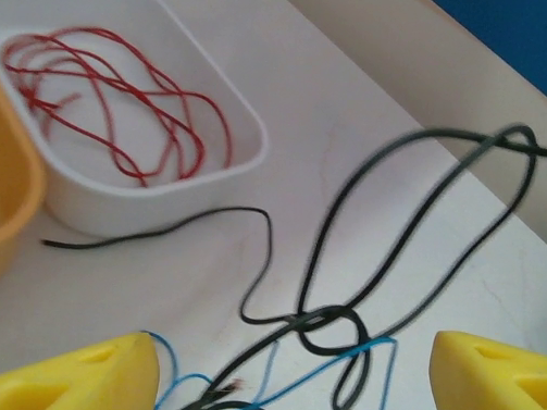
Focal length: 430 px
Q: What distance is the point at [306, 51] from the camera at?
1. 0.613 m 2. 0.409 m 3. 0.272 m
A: 1.
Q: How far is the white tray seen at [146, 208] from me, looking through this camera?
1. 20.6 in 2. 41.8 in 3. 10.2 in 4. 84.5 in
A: 3.
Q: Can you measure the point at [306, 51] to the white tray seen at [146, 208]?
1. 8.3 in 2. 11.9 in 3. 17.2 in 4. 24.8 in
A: 3.
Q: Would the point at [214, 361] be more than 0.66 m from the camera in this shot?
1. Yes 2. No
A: 2.
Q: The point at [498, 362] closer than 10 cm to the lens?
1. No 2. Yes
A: 2.
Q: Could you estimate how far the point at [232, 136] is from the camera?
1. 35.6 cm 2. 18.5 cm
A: 1.
